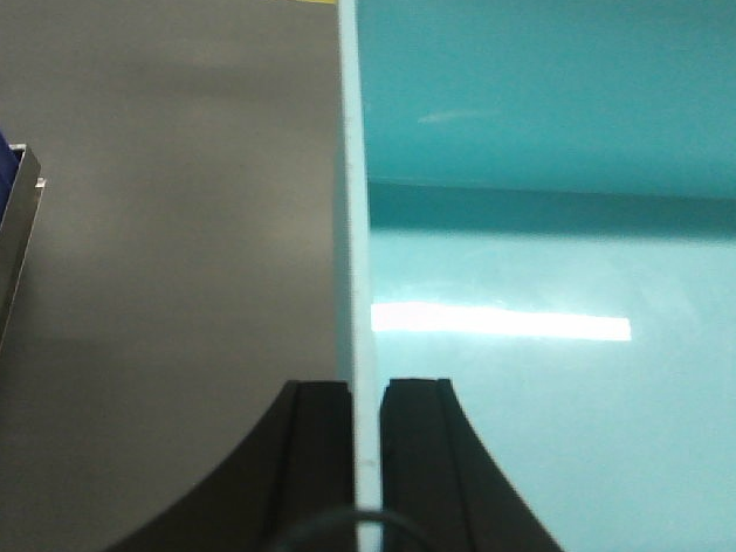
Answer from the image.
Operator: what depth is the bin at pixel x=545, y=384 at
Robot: The bin at pixel x=545, y=384 sits about 21.8 cm away.
